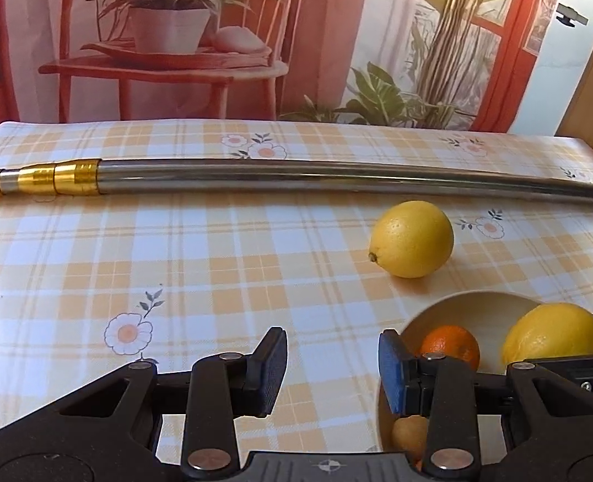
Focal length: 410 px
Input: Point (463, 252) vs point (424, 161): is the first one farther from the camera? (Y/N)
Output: N
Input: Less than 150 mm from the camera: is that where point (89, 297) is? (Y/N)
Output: N
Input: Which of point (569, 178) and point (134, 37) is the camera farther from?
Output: point (134, 37)
